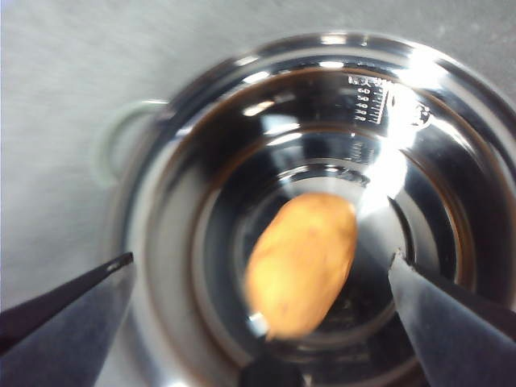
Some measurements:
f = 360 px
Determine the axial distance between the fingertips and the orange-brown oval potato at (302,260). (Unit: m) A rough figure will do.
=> 0.06 metres
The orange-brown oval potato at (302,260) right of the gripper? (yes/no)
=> yes
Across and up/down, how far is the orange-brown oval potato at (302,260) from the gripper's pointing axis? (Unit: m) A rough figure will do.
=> 0.02 metres right / 0.04 metres down
